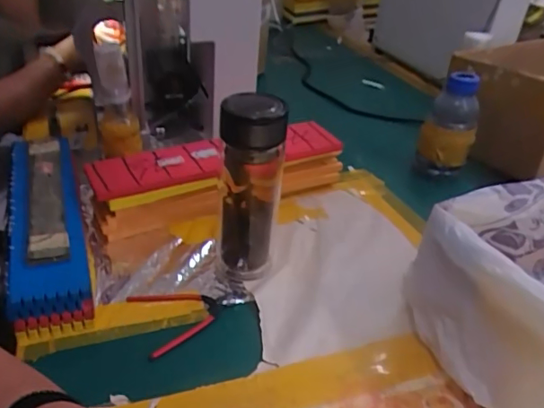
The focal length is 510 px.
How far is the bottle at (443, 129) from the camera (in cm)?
83.0
